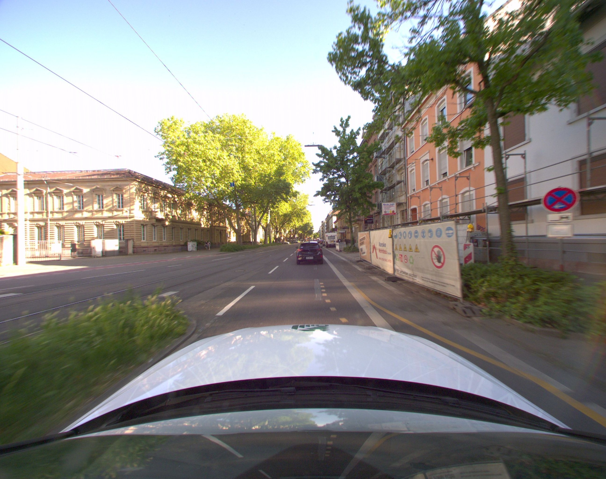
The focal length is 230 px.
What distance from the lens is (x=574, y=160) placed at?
751 cm

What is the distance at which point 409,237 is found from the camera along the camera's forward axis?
286 inches

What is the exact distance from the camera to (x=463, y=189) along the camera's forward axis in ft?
42.7

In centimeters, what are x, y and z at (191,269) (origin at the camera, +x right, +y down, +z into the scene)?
(-685, 182, 1345)

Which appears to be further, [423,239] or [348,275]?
[348,275]

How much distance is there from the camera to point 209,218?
171ft

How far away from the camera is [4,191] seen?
31.0m

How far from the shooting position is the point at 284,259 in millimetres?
18075

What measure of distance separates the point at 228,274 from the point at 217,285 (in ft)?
9.12

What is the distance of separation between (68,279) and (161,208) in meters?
28.2

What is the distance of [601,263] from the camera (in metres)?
6.89

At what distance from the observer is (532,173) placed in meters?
8.96

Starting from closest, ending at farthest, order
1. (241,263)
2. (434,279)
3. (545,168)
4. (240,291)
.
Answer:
1. (434,279)
2. (240,291)
3. (545,168)
4. (241,263)

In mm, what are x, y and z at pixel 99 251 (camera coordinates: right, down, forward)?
(-23316, 1503, 25489)

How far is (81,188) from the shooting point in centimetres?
3047

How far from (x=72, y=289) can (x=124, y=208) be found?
1094 inches

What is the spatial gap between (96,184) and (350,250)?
113 ft

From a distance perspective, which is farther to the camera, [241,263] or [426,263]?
[241,263]

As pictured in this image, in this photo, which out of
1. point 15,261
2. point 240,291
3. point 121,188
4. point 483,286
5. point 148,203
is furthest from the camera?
point 148,203

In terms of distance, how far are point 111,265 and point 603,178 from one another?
1092 inches

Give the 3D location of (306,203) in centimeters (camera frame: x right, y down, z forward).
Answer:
(-38, -1129, 7480)

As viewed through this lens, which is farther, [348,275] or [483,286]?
[348,275]

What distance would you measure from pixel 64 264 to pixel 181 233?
23.4m
